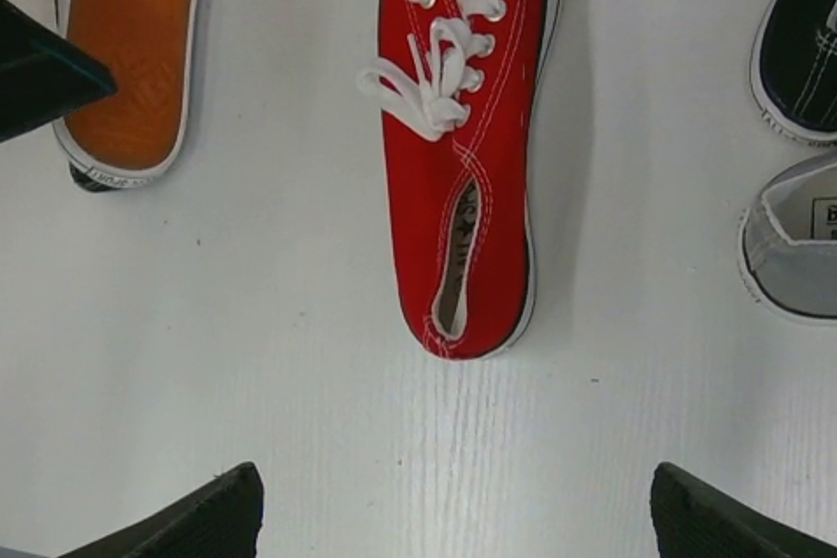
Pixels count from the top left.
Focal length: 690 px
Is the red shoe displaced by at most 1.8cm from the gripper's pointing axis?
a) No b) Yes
b
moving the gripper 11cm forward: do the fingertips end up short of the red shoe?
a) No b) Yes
b
